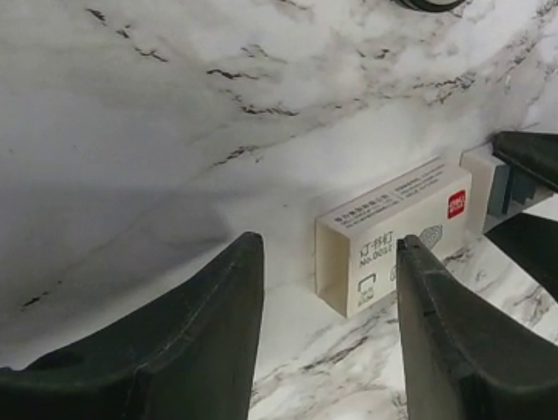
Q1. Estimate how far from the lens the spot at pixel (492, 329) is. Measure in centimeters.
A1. 8.5 centimeters

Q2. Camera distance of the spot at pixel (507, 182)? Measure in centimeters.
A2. 21.2 centimeters

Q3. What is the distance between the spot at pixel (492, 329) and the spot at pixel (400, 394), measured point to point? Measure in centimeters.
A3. 19.3 centimeters

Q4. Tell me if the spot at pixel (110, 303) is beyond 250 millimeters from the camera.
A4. nope

